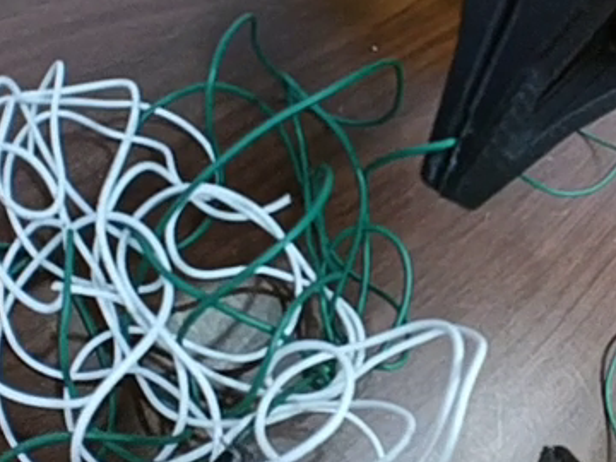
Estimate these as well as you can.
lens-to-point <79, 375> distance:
141 millimetres
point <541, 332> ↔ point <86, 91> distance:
175 millimetres
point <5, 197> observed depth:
144 millimetres
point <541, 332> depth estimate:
192 millimetres
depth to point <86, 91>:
172 millimetres
